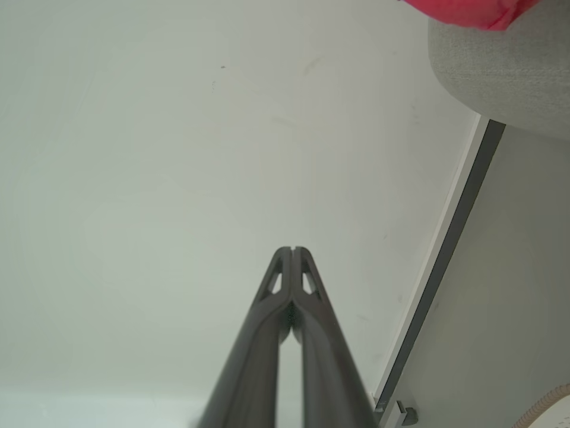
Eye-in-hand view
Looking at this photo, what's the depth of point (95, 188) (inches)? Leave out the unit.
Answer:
25.3
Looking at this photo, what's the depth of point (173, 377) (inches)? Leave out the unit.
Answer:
36.2
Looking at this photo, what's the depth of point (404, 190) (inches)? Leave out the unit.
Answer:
26.3
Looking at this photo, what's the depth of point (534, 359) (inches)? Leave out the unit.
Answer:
19.2
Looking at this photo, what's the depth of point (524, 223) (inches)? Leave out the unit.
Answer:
21.4
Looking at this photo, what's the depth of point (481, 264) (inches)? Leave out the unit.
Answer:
25.4
